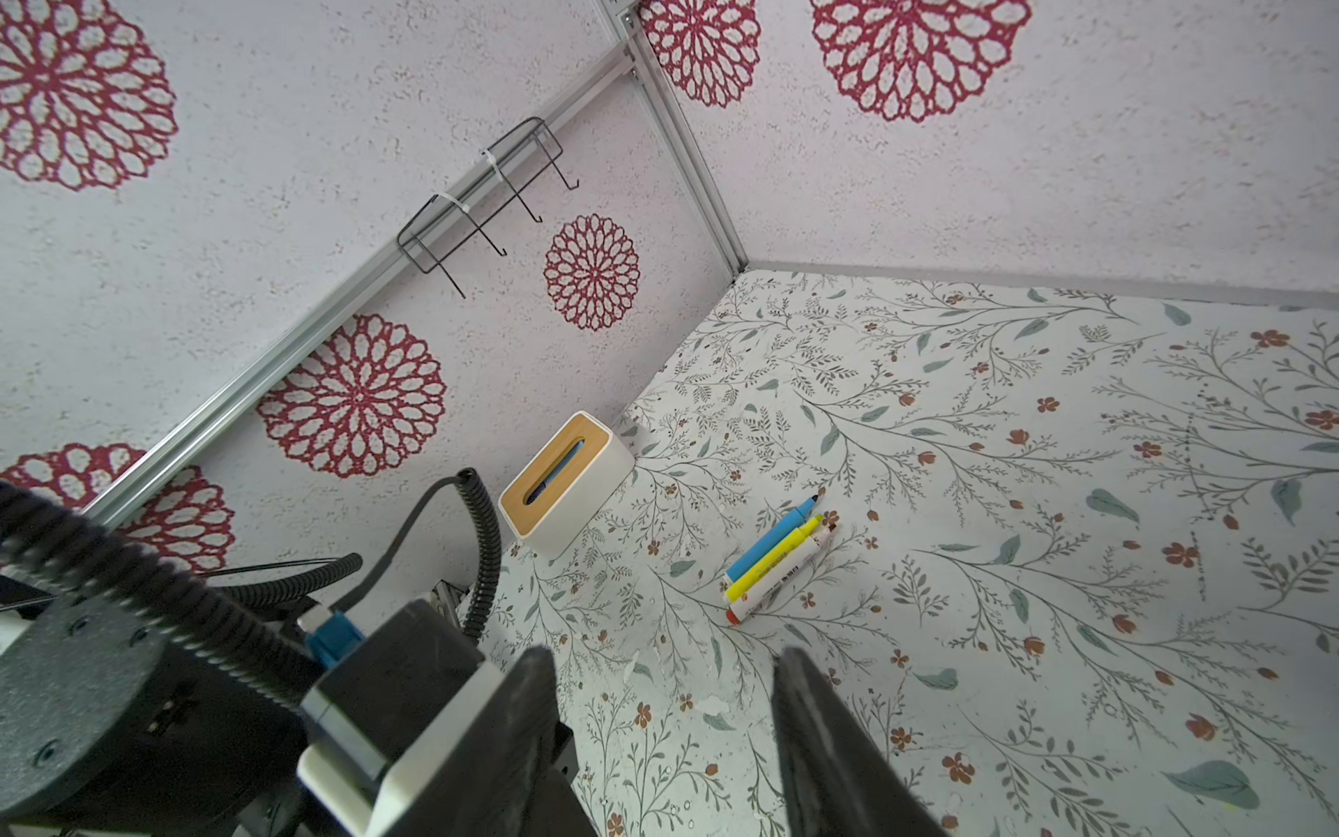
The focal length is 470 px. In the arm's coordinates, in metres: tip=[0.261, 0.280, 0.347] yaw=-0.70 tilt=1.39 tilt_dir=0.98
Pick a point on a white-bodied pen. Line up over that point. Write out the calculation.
White-bodied pen: at (816, 542)
Spot straight below the gripper: below the image
Offset right in the image ≈ -0.015 m
Offset up in the image ≈ 0.226 m
Image right, in the arm's axes = (cos(yaw), sin(yaw)) = (cos(-0.70), sin(-0.70)) = (0.765, -0.644)
Image up, in the arm's axes = (-sin(yaw), cos(yaw)) = (0.644, 0.765)
Move = offset right × image right + offset up × image up = -0.015 × (0.765, -0.644) + 0.226 × (0.644, 0.765) = (0.134, 0.183) m
Goal = tip + move = (0.261, 0.280) + (0.134, 0.183) = (0.395, 0.463) m
Length of the move = √(0.134² + 0.183²) = 0.227 m
Lined up to begin with (within 0.02 m)? 0.227 ≥ 0.02, so no
